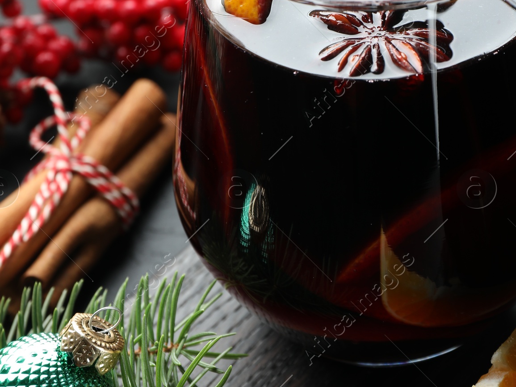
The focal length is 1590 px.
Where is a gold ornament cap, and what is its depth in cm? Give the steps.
Location: (92, 341)
Edge pixels: (70, 319), (116, 362)
Size in pixels = √((116 − 70)² + (362 − 319)²) = 63 px
Real size ≈ 1.4 cm
Depth = focal length × real size / size in pixels = 1590 × 1.4 / 63 = 35.3 cm
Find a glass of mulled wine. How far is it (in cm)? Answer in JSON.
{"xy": [376, 94], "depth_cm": 32.4}
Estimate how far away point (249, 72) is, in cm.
33.4
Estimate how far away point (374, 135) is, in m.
0.33
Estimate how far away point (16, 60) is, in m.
0.48
